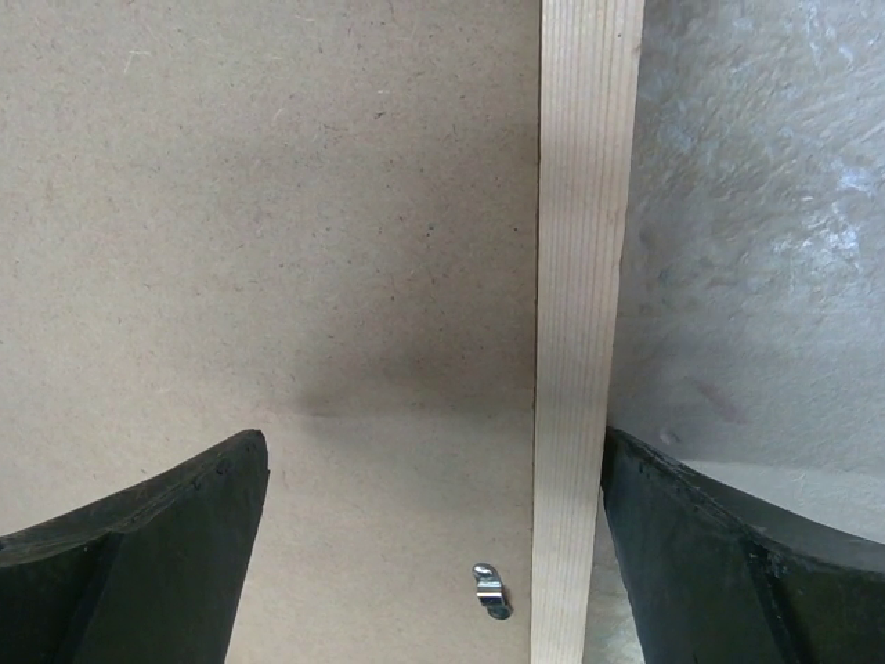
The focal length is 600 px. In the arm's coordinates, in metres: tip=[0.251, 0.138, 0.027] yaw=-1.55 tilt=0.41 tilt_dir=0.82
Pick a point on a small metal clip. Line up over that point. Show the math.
Small metal clip: at (490, 588)
Going straight down, the gripper lands at: (445, 415)
Offset right in the picture ≈ 0.015 m
Offset up in the picture ≈ -0.065 m
Picture right, in the arm's axes = (cos(yaw), sin(yaw)) = (cos(-1.55), sin(-1.55)) = (0.021, -1.000)
Picture up, in the arm's axes = (-sin(yaw), cos(yaw)) = (1.000, 0.021)
Move = offset right · picture right + offset up · picture up = 0.015 · (0.021, -1.000) + (-0.065) · (1.000, 0.021) = (-0.065, -0.016) m
Target = tip + move = (0.251, 0.138) + (-0.065, -0.016) = (0.186, 0.122) m
Length of the move = √((-0.065)² + (-0.016)²) = 0.067 m
Lined up already (within 0.02 m)? 0.067 ≥ 0.02, so no
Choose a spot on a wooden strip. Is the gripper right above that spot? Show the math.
Wooden strip: at (592, 28)
Going straight down, the gripper lands at: (445, 415)
Offset right in the picture ≈ 0.027 m
Offset up in the picture ≈ 0.092 m
Picture right, in the arm's axes = (cos(yaw), sin(yaw)) = (cos(-1.55), sin(-1.55)) = (0.021, -1.000)
Picture up, in the arm's axes = (-sin(yaw), cos(yaw)) = (1.000, 0.021)
Move = offset right · picture right + offset up · picture up = 0.027 · (0.021, -1.000) + 0.092 · (1.000, 0.021) = (0.093, -0.025) m
Target = tip + move = (0.251, 0.138) + (0.093, -0.025) = (0.344, 0.113) m
Length of the move = √(0.093² + (-0.025)²) = 0.096 m
Lined up (within 0.02 m)? 0.096 ≥ 0.02, so no
